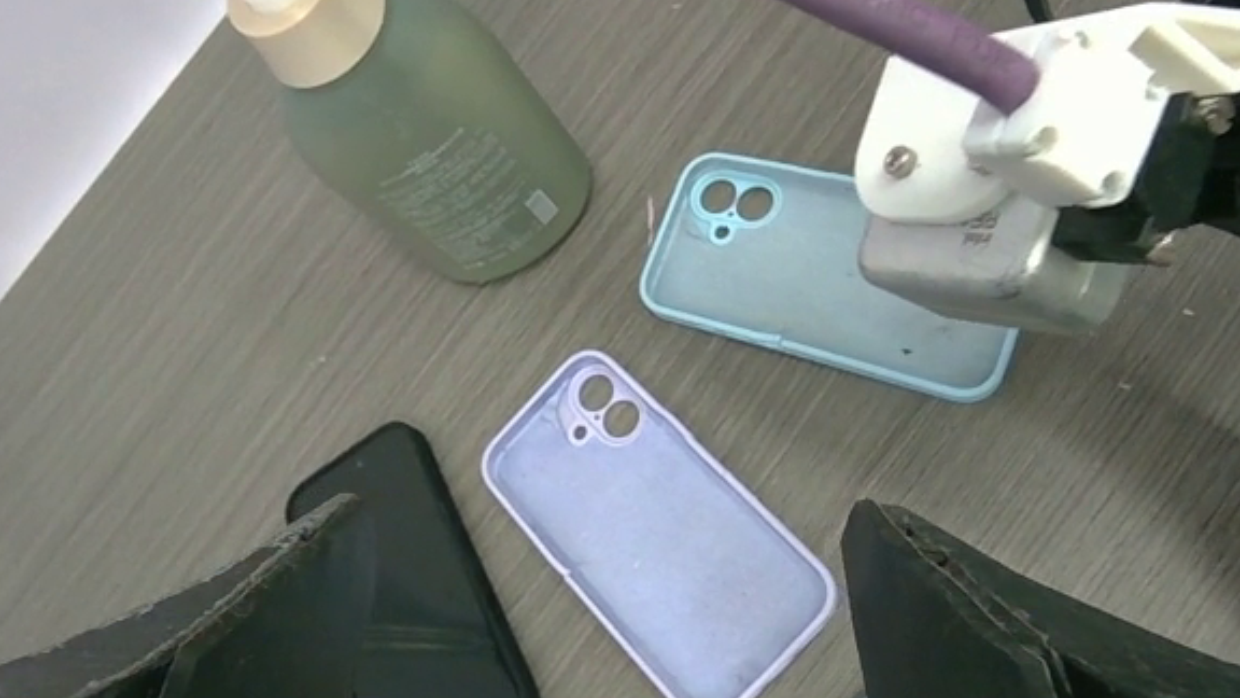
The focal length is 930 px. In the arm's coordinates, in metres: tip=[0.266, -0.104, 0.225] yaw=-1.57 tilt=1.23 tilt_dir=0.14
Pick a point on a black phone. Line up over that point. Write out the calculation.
Black phone: pixel (442, 692)
Where the gripper would land: (839, 634)
Offset right in the picture ≈ -0.158 m
Offset up in the picture ≈ -0.019 m
Picture right, in the arm's axes = (cos(yaw), sin(yaw)) = (cos(-1.57), sin(-1.57)) = (0.001, -1.000)
Picture up, in the arm's axes = (-sin(yaw), cos(yaw)) = (1.000, 0.001)
Move = offset right · picture right + offset up · picture up = -0.158 · (0.001, -1.000) + (-0.019) · (1.000, 0.001) = (-0.019, 0.158) m
New position = tip + move = (0.266, -0.104) + (-0.019, 0.158) = (0.247, 0.054) m
Distance to move = √((-0.019)² + 0.158²) = 0.159 m
Lined up already (within 0.02 m)? 0.159 ≥ 0.02, so no
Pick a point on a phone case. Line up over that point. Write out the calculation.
Phone case: pixel (696, 576)
Where the gripper would land: (839, 634)
Offset right in the picture ≈ -0.052 m
Offset up in the picture ≈ 0.023 m
Picture right, in the arm's axes = (cos(yaw), sin(yaw)) = (cos(-1.57), sin(-1.57)) = (0.001, -1.000)
Picture up, in the arm's axes = (-sin(yaw), cos(yaw)) = (1.000, 0.001)
Move = offset right · picture right + offset up · picture up = -0.052 · (0.001, -1.000) + 0.023 · (1.000, 0.001) = (0.023, 0.052) m
New position = tip + move = (0.266, -0.104) + (0.023, 0.052) = (0.289, -0.052) m
Distance to move = √(0.023² + 0.052²) = 0.057 m
Lined up already (within 0.02 m)? 0.057 ≥ 0.02, so no
